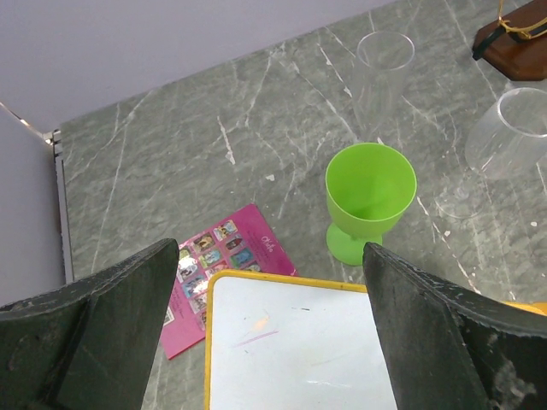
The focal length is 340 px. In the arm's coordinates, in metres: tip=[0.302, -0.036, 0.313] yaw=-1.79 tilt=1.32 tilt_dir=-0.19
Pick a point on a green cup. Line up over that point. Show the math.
Green cup: pixel (371, 183)
Going straight down, the gripper lands at: (299, 310)
Offset right in the picture: about 0.082 m
Offset up in the picture: about 0.138 m
Picture right, in the arm's axes = (cos(yaw), sin(yaw)) = (cos(-1.79), sin(-1.79)) = (-0.217, -0.976)
Picture up, in the arm's axes = (-sin(yaw), cos(yaw)) = (0.976, -0.217)
Move = offset right * picture right + offset up * picture up = 0.082 * (-0.217, -0.976) + 0.138 * (0.976, -0.217) = (0.117, -0.110) m
Goal = tip + move = (0.302, -0.036) + (0.117, -0.110) = (0.419, -0.146) m
Distance to move = sqrt(0.117^2 + (-0.110)^2) = 0.161 m
Lined up before the move (within 0.02 m)? 0.161 >= 0.02, so no
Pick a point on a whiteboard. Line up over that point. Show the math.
Whiteboard: pixel (293, 346)
Going straight down, the gripper lands at: (299, 310)
Offset right in the picture: about -0.008 m
Offset up in the picture: about -0.029 m
Picture right, in the arm's axes = (cos(yaw), sin(yaw)) = (cos(-1.79), sin(-1.79)) = (-0.217, -0.976)
Picture up, in the arm's axes = (-sin(yaw), cos(yaw)) = (0.976, -0.217)
Move = offset right * picture right + offset up * picture up = -0.008 * (-0.217, -0.976) + (-0.029) * (0.976, -0.217) = (-0.027, 0.014) m
Goal = tip + move = (0.302, -0.036) + (-0.027, 0.014) = (0.275, -0.022) m
Distance to move = sqrt((-0.027)^2 + 0.014^2) = 0.030 m
Lined up before the move (within 0.02 m)? 0.030 >= 0.02, so no
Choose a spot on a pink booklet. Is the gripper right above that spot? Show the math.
Pink booklet: pixel (242, 243)
Going straight down, the gripper lands at: (299, 310)
Offset right in the picture: about -0.085 m
Offset up in the picture: about 0.110 m
Picture right, in the arm's axes = (cos(yaw), sin(yaw)) = (cos(-1.79), sin(-1.79)) = (-0.217, -0.976)
Picture up, in the arm's axes = (-sin(yaw), cos(yaw)) = (0.976, -0.217)
Move = offset right * picture right + offset up * picture up = -0.085 * (-0.217, -0.976) + 0.110 * (0.976, -0.217) = (0.126, 0.059) m
Goal = tip + move = (0.302, -0.036) + (0.126, 0.059) = (0.428, 0.023) m
Distance to move = sqrt(0.126^2 + 0.059^2) = 0.139 m
Lined up (within 0.02 m)? 0.139 >= 0.02, so no
